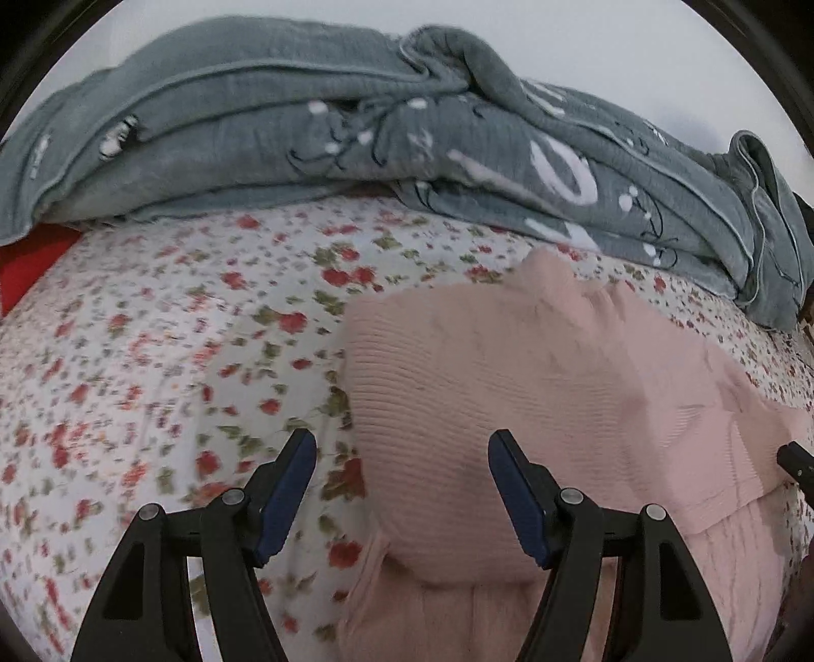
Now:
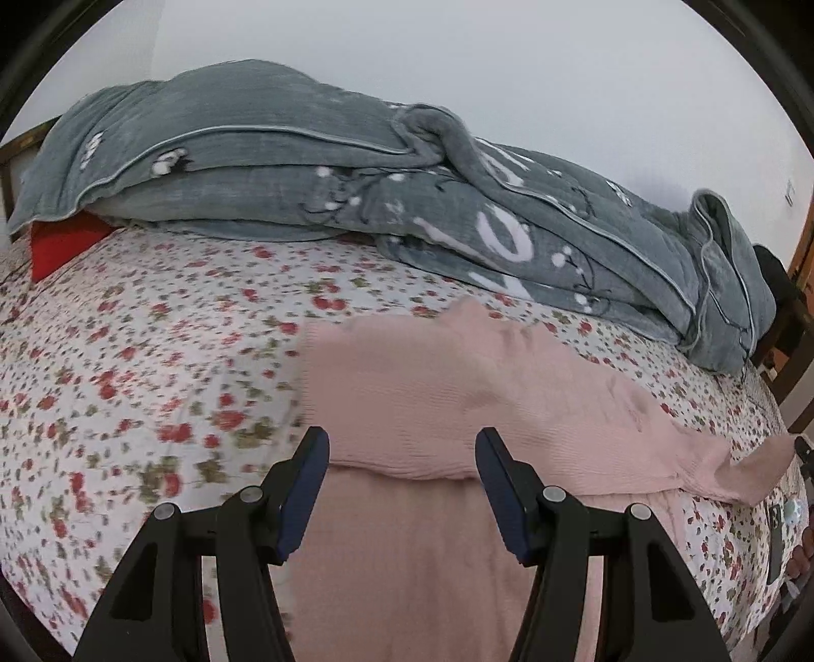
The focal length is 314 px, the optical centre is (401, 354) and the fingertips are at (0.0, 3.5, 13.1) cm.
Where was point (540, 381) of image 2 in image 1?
[643, 356]
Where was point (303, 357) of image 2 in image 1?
[320, 361]
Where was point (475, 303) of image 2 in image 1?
[552, 259]
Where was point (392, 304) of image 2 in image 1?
[438, 268]
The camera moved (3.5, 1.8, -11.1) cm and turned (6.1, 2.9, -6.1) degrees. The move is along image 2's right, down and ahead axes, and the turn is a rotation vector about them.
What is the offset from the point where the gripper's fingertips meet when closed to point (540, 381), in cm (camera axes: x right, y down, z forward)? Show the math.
In image 1: (643, 356)
Lens distortion: too large to triangulate
Depth ~ 30.7 cm
Right of the camera ~ 14.6 cm
Down from the camera ~ 2.9 cm
From the fingertips = (right, down, depth) - fingertips = (14.6, 2.9, 30.7) - (0.0, 3.5, 13.1) = (14.6, -0.6, 17.6) cm
If I closed now, would that point be between the fingertips? no
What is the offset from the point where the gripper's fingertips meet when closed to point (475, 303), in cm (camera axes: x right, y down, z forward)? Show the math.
In image 1: (552, 259)
Lens distortion: too large to triangulate
Depth ~ 34.8 cm
Right of the camera ~ 8.4 cm
Down from the camera ~ -5.8 cm
From the fingertips = (right, down, depth) - fingertips = (8.4, -5.8, 34.8) - (0.0, 3.5, 13.1) = (8.4, -9.3, 21.7) cm
If I closed now, would that point be between the fingertips? no
